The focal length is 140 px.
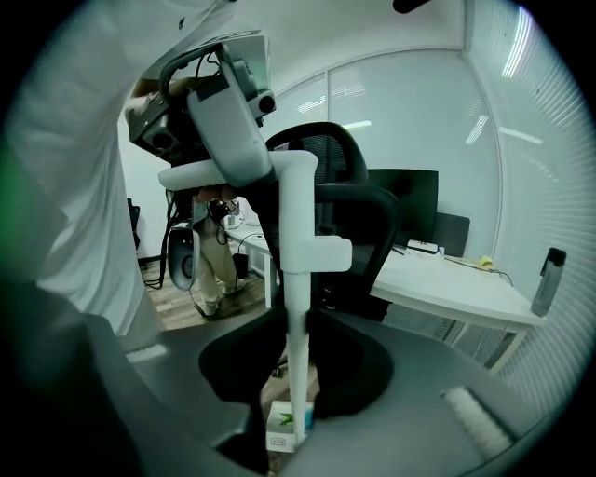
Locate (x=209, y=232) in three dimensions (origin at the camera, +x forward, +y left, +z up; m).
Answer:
(0.993, 0.664, 0.052)

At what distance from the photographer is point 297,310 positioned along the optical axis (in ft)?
0.314

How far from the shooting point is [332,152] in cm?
31.3

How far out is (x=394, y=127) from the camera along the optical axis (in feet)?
2.344

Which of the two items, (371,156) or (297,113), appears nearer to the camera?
(371,156)

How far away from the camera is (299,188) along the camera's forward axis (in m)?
0.085

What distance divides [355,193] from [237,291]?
1.721 metres

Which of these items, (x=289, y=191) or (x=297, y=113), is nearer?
(x=289, y=191)

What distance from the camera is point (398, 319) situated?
70.6 cm

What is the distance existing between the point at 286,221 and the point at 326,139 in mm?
317

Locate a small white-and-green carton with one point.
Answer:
(287, 424)

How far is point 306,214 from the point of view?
0.087 m

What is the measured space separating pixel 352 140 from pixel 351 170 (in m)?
0.073

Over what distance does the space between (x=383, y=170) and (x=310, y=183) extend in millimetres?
886

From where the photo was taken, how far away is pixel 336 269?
0.297 ft

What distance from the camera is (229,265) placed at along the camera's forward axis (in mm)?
1243

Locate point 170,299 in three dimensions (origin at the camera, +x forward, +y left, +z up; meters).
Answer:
(1.235, 1.442, -0.698)

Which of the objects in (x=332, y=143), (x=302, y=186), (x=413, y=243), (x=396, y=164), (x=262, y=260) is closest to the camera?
(x=302, y=186)
